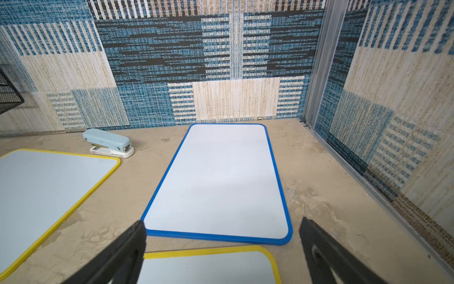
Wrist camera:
If this photo were printed on thin paper, held up to a light and viewed from the back, on which side would the yellow-rimmed whiteboard at (x=48, y=180) be: right or left? -> Right.
With pixel x increasing to the right, is the pale blue stapler at (x=111, y=144)'s x-coordinate minus the image centre's x positive or negative? -> Negative.
